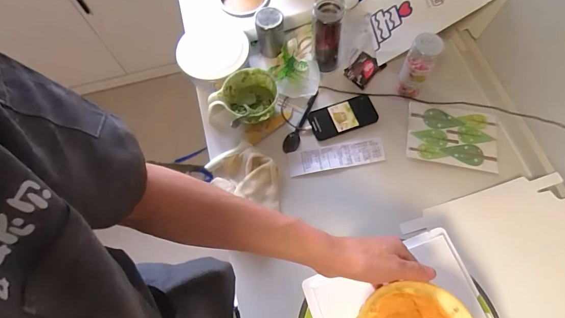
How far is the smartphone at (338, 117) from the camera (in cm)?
76.9
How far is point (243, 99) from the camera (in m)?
0.719
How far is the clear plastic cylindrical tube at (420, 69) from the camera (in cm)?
72.6
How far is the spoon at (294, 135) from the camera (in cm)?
76.9
